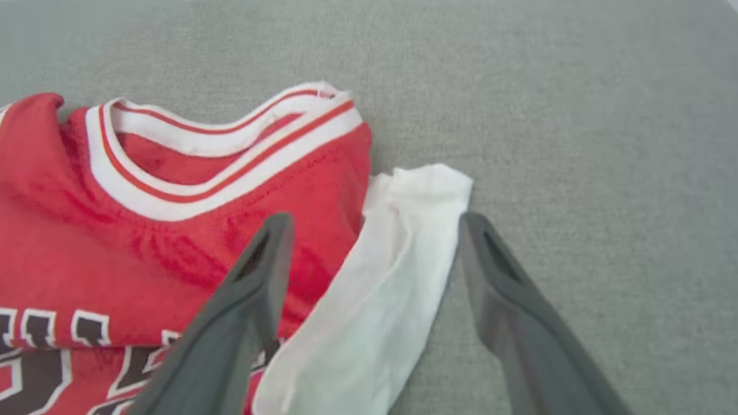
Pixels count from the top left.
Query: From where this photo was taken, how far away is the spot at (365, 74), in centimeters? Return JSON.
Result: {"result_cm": 26.0}
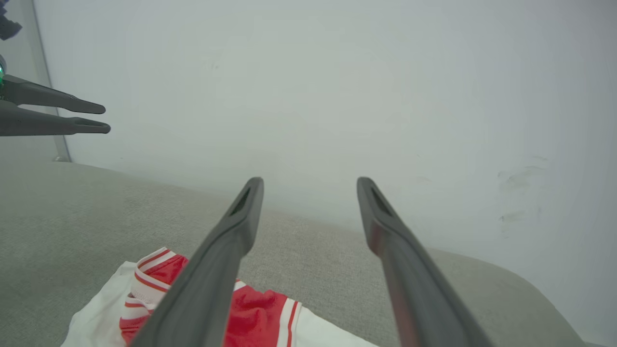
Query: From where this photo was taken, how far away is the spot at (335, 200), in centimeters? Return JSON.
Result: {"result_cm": 62.1}
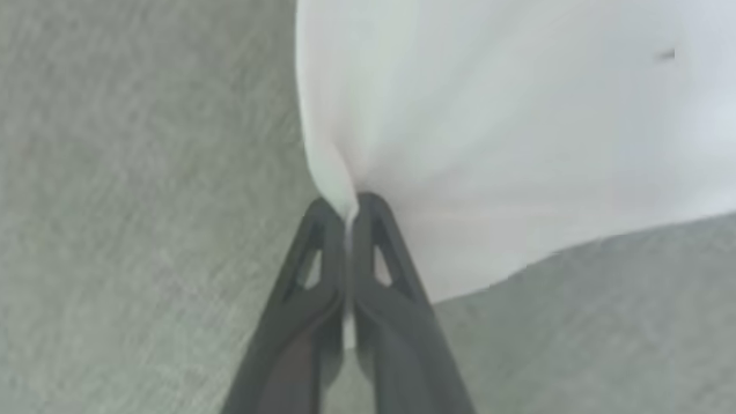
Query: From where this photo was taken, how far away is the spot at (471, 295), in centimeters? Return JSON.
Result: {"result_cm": 12.9}
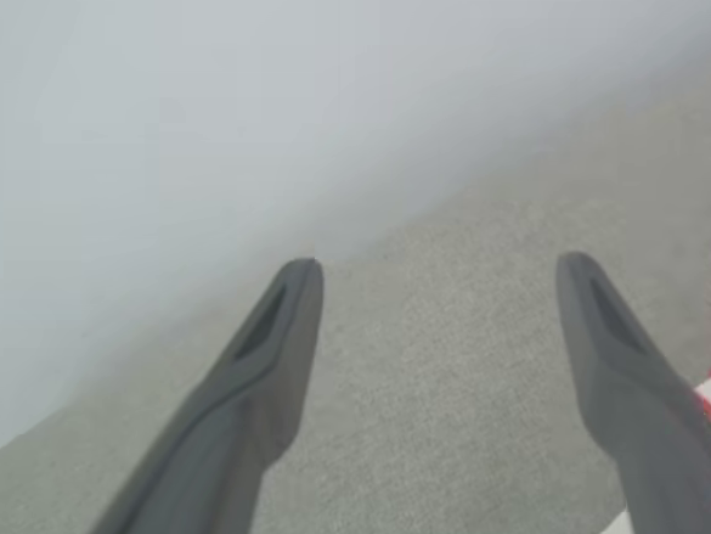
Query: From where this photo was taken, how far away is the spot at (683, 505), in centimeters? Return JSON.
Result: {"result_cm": 5.9}
